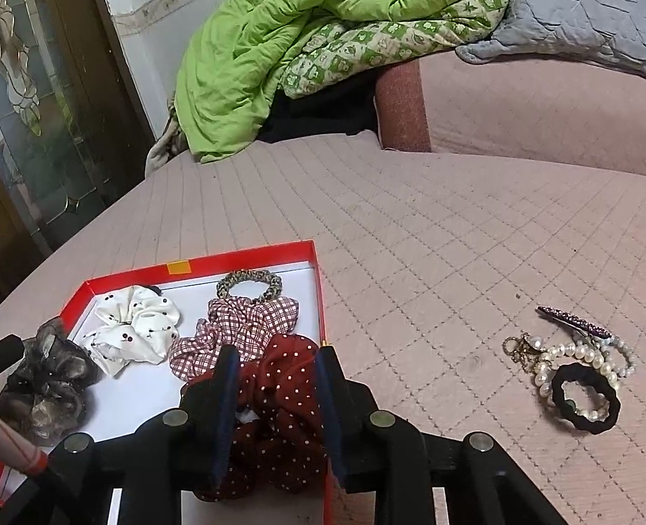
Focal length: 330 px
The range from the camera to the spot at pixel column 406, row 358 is 21.5 cm.
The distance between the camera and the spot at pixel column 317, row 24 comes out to 57.8 cm.
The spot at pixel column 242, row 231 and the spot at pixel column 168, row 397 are 23.7 cm apart.
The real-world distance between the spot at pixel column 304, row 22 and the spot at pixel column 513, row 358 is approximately 71.2 cm.
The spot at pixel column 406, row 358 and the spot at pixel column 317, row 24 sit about 68.1 cm from each other.
